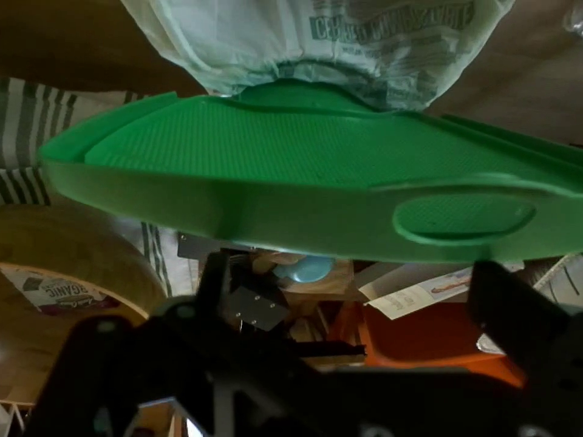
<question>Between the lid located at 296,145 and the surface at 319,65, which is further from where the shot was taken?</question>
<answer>The surface at 319,65.</answer>
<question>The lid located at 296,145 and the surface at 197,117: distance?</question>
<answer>Approx. 2.5 inches.</answer>
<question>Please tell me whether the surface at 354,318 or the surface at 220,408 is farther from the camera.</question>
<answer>The surface at 354,318.</answer>
